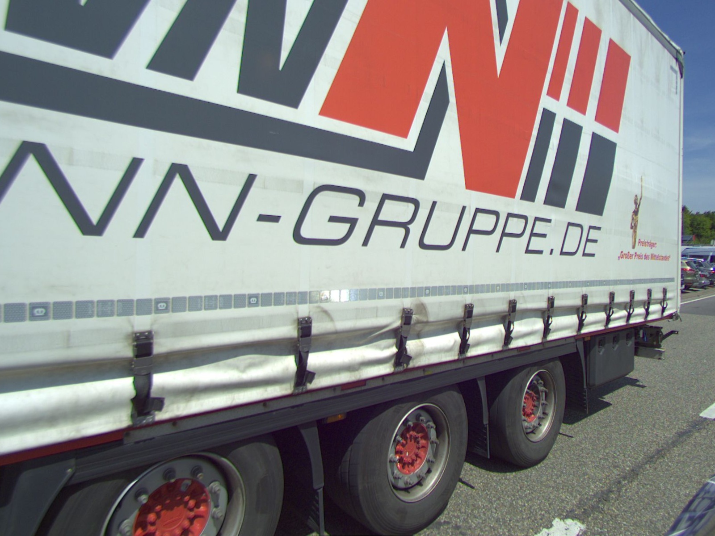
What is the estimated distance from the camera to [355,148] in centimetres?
176

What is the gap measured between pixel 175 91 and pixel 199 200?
1.12 feet

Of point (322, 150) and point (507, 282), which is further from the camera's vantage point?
point (507, 282)

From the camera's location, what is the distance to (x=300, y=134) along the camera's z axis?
1773mm

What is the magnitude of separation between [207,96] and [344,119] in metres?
0.52

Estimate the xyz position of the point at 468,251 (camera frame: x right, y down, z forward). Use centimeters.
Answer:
(61, -9, 240)

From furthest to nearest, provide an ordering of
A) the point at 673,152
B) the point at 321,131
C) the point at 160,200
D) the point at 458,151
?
the point at 673,152 > the point at 458,151 > the point at 321,131 > the point at 160,200

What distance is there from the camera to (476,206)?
2.56 m

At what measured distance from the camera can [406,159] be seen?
1937 mm

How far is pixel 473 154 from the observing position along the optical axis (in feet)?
7.96

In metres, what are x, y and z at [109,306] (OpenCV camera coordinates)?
(-0.73, 0.11, 1.33)

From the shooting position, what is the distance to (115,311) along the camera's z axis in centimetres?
155

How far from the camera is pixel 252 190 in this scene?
65.7 inches

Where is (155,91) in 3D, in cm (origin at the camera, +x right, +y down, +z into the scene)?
(-64, -54, 141)

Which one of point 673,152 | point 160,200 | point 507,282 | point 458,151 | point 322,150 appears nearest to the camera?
point 160,200

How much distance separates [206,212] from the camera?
5.07ft

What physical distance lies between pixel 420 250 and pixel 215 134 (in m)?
0.98

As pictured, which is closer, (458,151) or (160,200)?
(160,200)

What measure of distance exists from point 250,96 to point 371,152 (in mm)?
532

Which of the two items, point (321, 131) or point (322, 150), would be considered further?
point (322, 150)

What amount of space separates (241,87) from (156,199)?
1.70 feet

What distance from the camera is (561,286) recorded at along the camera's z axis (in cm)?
318

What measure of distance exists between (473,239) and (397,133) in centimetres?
92
